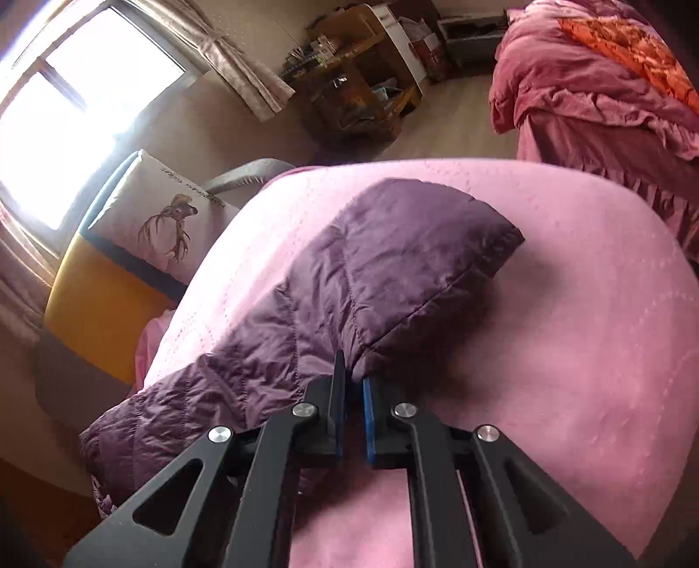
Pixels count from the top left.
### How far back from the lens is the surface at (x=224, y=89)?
about 98.3 centimeters

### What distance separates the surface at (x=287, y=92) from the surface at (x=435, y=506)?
about 142.8 centimeters

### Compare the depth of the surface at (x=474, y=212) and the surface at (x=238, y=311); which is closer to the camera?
the surface at (x=474, y=212)

